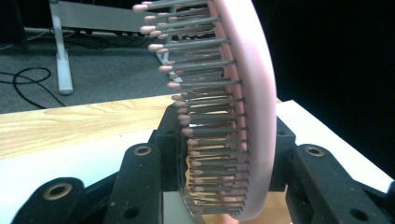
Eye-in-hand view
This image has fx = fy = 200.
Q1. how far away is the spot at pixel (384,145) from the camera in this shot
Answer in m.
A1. 0.851 metres

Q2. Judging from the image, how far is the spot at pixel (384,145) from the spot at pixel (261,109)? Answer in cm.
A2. 110.9 centimetres

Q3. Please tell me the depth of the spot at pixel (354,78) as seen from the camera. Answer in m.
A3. 0.919 metres

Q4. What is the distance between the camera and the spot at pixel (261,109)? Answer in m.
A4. 0.067 metres

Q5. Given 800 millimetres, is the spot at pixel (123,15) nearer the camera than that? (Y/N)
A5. N

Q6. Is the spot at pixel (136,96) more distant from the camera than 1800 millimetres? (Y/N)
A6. N

